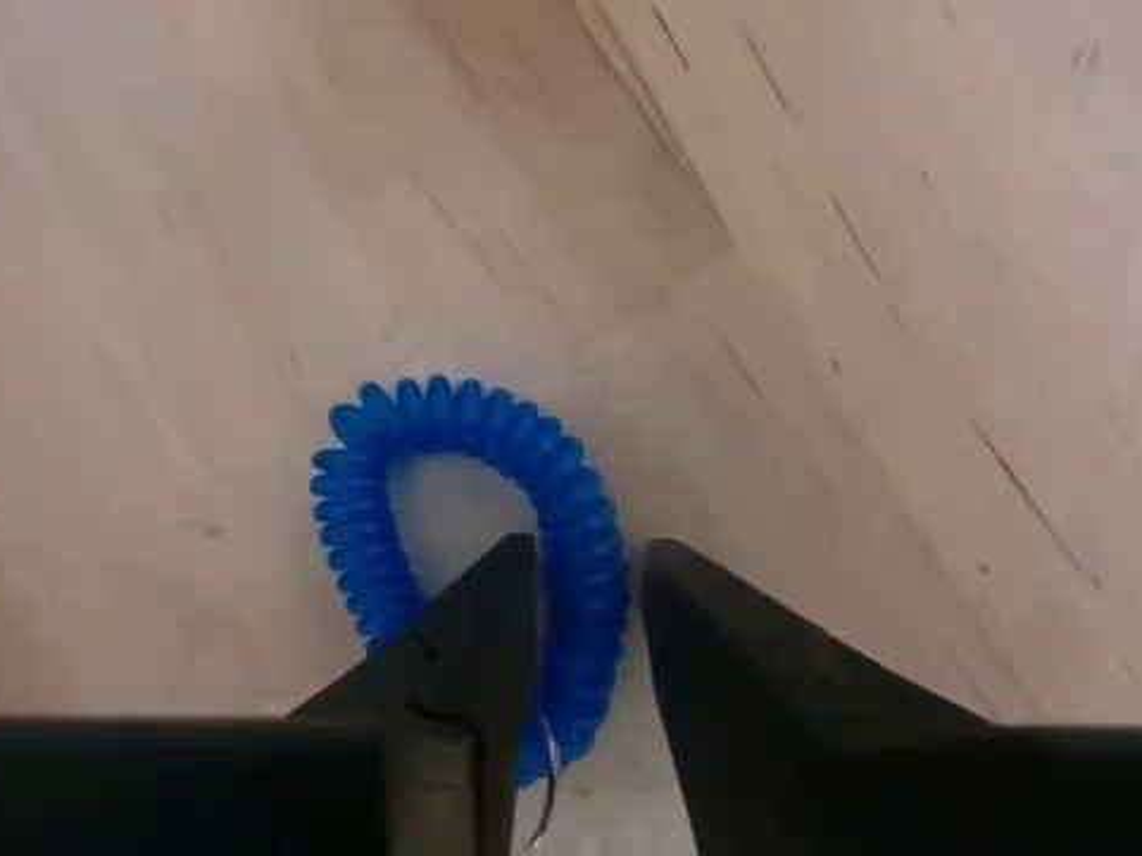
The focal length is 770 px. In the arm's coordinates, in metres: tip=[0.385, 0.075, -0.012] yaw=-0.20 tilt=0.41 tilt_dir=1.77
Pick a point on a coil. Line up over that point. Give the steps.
Coil: pixel (586, 624)
Spot straight below the gripper: (605, 563)
Offset right in the picture ≈ -0.003 m
Offset up in the picture ≈ -0.007 m
Picture right, in the arm's axes = (cos(yaw), sin(yaw)) = (cos(-0.20), sin(-0.20)) = (0.980, -0.199)
Picture up, in the arm's axes = (-sin(yaw), cos(yaw)) = (0.199, 0.980)
Move = offset right × picture right + offset up × picture up = -0.003 × (0.980, -0.199) + (-0.007) × (0.199, 0.980) = (-0.004, -0.006) m
Goal = tip + move = (0.385, 0.075) + (-0.004, -0.006) = (0.381, 0.069) m
Distance to move = √((-0.004)² + (-0.006)²) = 0.007 m
Already lined up (within 0.02 m)? 0.007 < 0.02, so yes
